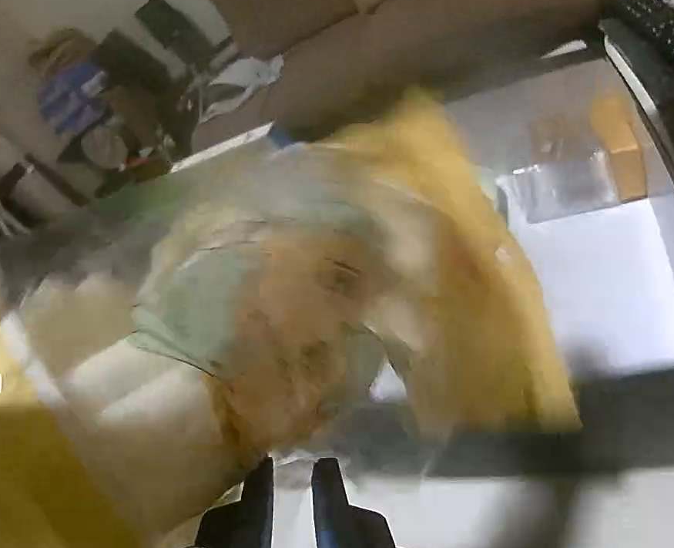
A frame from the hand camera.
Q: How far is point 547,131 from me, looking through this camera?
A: Approximately 40.3cm.
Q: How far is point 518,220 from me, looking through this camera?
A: Approximately 44.1cm.
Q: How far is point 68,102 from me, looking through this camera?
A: Approximately 184.3cm.
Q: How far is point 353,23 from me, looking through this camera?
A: Approximately 138.3cm.
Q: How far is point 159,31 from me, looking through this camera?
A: Approximately 177.7cm.
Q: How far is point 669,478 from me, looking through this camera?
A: Approximately 21.9cm.
